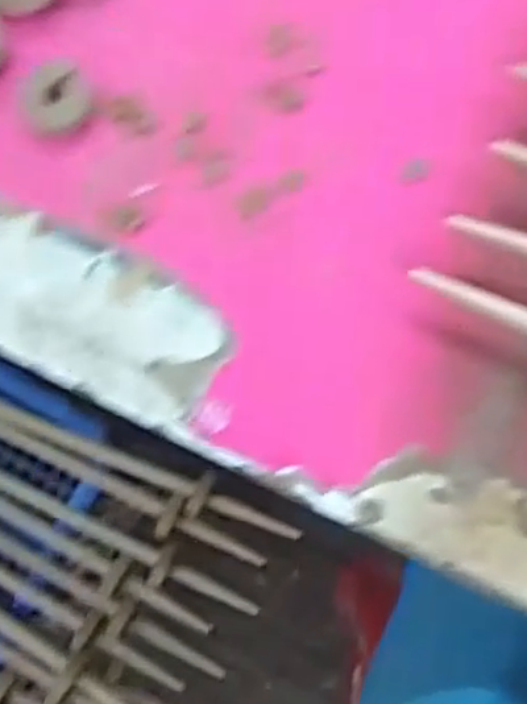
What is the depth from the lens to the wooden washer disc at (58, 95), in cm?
44.2
